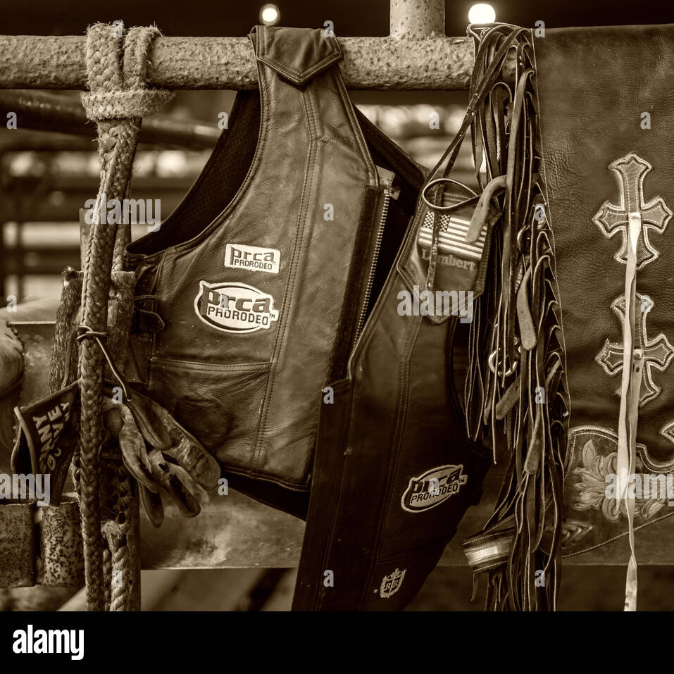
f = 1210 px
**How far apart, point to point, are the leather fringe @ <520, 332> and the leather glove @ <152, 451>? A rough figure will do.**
approx 0.5 m

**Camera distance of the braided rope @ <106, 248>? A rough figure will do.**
The depth is 1.5 m.

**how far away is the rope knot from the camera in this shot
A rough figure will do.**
1.5 m or so.

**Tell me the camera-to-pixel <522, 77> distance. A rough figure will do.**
Close to 1.5 m.

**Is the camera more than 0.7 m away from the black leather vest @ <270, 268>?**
Yep

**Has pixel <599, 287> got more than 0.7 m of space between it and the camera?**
Yep

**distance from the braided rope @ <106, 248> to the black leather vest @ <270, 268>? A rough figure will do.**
About 0.2 m, straight-line.

